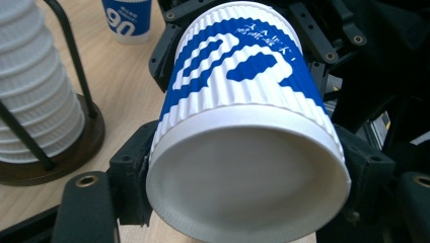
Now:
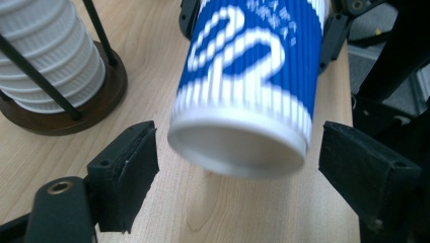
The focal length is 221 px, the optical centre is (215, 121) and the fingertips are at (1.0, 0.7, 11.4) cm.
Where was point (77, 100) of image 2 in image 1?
[53, 150]
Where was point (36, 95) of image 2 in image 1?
[11, 146]
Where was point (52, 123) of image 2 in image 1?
[21, 173]
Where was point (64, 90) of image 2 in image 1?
[42, 141]
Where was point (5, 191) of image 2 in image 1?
out of view
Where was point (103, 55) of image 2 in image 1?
[85, 107]
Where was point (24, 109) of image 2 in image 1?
out of view
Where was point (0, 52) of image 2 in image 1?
out of view
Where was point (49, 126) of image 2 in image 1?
[18, 176]
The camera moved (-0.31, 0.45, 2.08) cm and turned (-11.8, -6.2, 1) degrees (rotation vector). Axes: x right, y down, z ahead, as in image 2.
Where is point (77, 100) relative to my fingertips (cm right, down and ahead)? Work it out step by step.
In image 1: (53, 150)
Lens distortion: small
Without the rotation = (53, 150) rotated by (11.8, 6.2, -1) degrees = (88, 106)
Parallax in x = 88 − 77 = 11 px
Pixels from centre = 88 − 215 = -127 px
Depth = (focal length × move right − pixels from centre × move ahead) ÷ parallax = (221 × (-0.31) − (-127) × 2.08) ÷ 11 = (-68.51 − (-264.16)) ÷ 11 = 195.65 ÷ 11 = 17.8 cm
Right of the camera = (x − centre x) × depth ÷ focal length = (77 − 215) × 17.8 ÷ 221 = -11.1 cm
Down from the camera = (y − centre y) × depth ÷ focal length = (100 − 121) × 17.8 ÷ 221 = -1.7 cm
From the fingertips = (right, down, depth) − fingertips = (-11.1, -1.7, 17.8) − (1.0, 0.7, 11.4) = (-12.1, -2.4, 6.4) cm
Between the fingers? no
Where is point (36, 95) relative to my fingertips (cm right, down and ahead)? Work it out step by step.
In image 1: (11, 146)
Lens distortion: small
Without the rotation = (11, 146) rotated by (11.8, 6.2, -1) degrees = (52, 103)
Parallax in x = 52 − 36 = 16 px
Pixels from centre = 52 − 215 = -163 px
Depth = (focal length × move right − pixels from centre × move ahead) ÷ parallax = (221 × (-0.31) − (-163) × 2.08) ÷ 16 = (-68.51 − (-339.04)) ÷ 16 = 270.53 ÷ 16 = 16.9 cm
Right of the camera ≈ -13.9 cm
Down from the camera ≈ -2.0 cm
From the fingertips = (right, down, depth) − fingertips = (-13.9, -2.0, 16.9) − (1.0, 0.7, 11.4) = (-14.9, -2.7, 5.5) cm
Between the fingers? no
